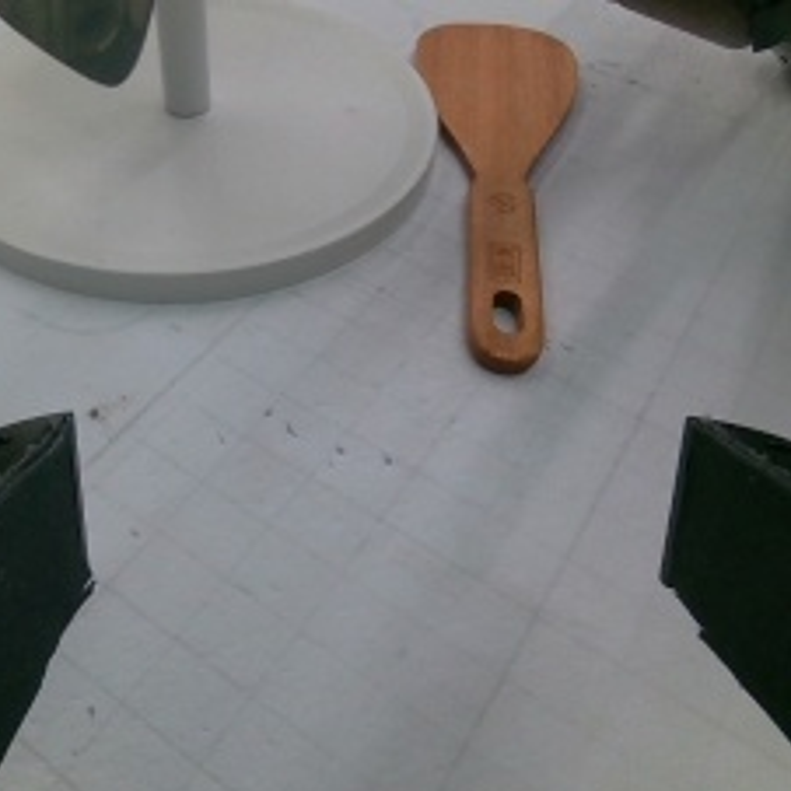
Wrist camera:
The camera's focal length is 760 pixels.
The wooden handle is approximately 23 mm in width.
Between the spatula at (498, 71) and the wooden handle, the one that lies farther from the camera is the spatula.
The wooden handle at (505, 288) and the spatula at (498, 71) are 146 mm apart.
